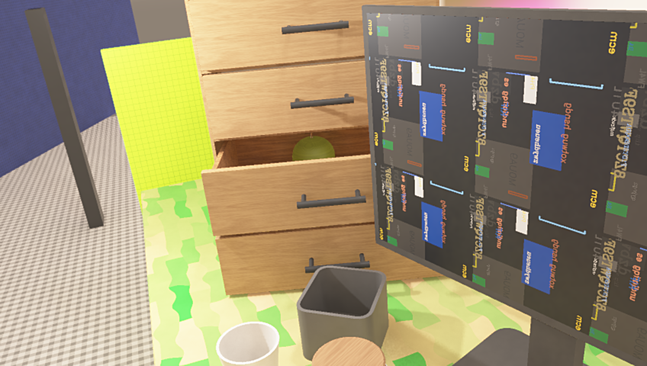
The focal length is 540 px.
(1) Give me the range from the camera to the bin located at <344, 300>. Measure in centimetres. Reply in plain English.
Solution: The depth of the bin located at <344, 300> is 83.4 centimetres.
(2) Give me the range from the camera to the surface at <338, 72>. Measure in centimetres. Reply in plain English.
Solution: The depth of the surface at <338, 72> is 88.5 centimetres.
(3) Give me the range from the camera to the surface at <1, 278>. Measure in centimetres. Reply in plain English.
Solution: The depth of the surface at <1, 278> is 237.3 centimetres.
